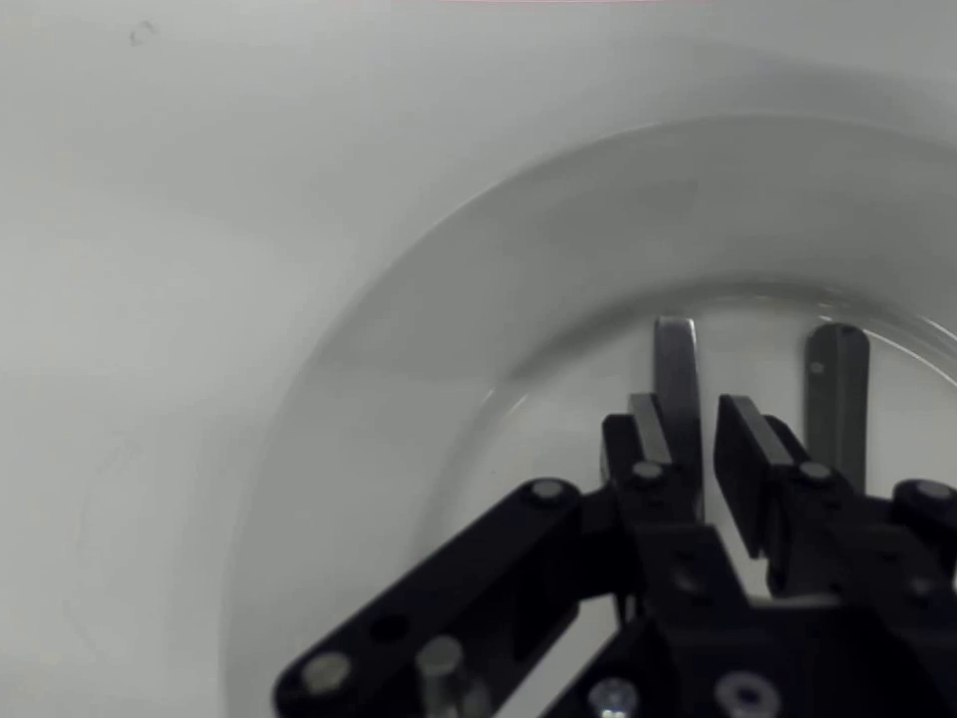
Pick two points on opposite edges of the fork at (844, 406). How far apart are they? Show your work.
True span: about 1.6 cm
Endpoints: (804, 405), (867, 408)
Span in the image = sqrt((867 - 804)^2 + (408 - 405)^2) = 63 px
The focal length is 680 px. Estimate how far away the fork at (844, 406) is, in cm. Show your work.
Distance = focal length * true span / span in the image = 680 * 1.6 / 63 = 17.3 cm
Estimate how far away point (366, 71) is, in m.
0.200
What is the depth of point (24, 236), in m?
0.196
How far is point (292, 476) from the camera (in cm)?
16.3
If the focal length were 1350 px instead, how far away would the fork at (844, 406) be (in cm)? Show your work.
Distance = focal length * true span / span in the image = 1350 * 1.6 / 63 = 34.3 cm
